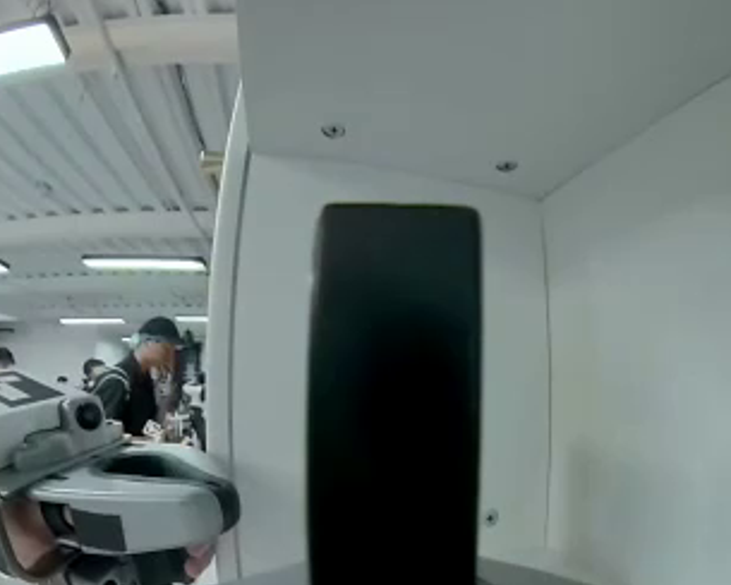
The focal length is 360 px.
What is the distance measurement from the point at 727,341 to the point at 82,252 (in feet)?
13.660

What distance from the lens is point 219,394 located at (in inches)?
8.67

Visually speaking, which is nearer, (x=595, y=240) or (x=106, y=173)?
(x=595, y=240)

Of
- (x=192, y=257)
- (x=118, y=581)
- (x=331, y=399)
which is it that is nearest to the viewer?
(x=331, y=399)

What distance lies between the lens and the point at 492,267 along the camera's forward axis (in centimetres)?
27.8

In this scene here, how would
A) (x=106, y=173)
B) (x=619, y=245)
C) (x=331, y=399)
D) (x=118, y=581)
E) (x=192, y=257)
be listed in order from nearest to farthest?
(x=331, y=399) < (x=118, y=581) < (x=619, y=245) < (x=106, y=173) < (x=192, y=257)

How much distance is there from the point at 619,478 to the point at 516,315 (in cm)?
14.5

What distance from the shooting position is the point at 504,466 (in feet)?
0.791

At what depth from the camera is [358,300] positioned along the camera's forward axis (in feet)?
0.203

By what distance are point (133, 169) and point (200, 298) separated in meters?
1.474

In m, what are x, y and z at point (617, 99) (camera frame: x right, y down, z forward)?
(0.141, -0.121, 0.179)

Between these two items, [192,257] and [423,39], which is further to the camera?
[192,257]

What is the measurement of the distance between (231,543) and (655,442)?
27.8cm

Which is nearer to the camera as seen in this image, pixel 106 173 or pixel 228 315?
pixel 228 315

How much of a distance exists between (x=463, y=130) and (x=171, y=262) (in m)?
3.481

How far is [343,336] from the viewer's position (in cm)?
6.1

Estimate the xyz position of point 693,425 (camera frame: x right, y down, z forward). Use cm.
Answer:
(17.8, 6.4, 14.0)

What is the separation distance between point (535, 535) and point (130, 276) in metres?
3.920

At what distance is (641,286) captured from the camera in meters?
0.192

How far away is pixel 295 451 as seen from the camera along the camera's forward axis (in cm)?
21.8

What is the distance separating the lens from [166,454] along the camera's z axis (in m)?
0.188

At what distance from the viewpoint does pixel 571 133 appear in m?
0.216

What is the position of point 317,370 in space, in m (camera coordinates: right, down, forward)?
(-0.008, 0.013, 0.061)
